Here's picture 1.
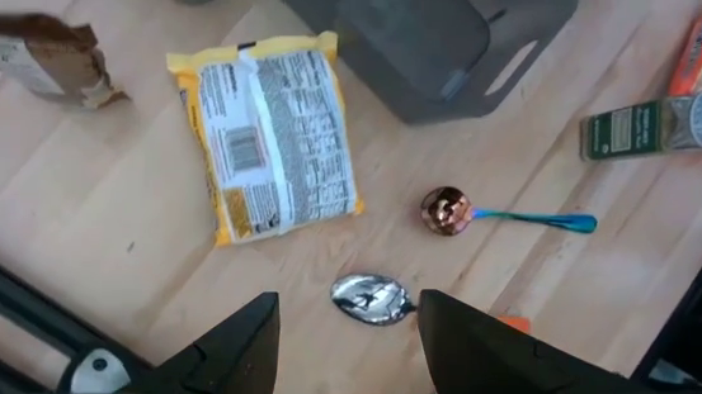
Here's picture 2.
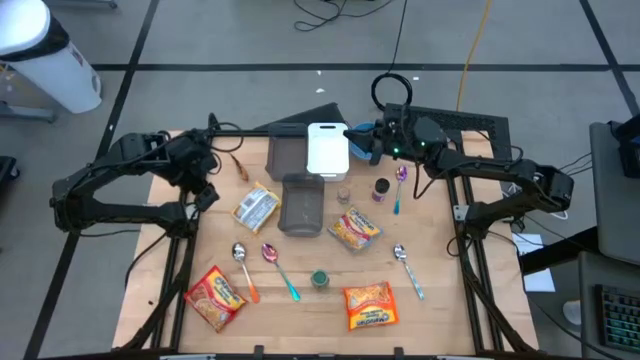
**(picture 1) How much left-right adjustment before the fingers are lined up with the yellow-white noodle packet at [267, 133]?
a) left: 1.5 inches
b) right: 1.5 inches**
a

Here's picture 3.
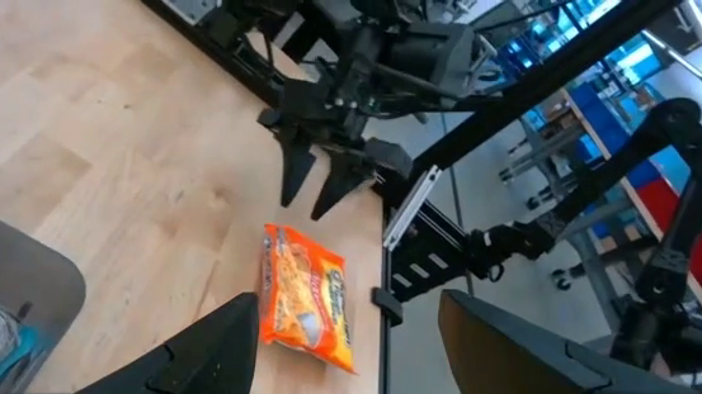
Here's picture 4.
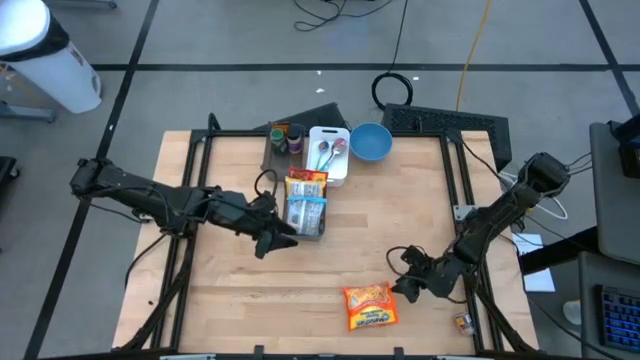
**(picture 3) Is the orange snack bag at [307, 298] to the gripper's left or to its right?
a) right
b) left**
b

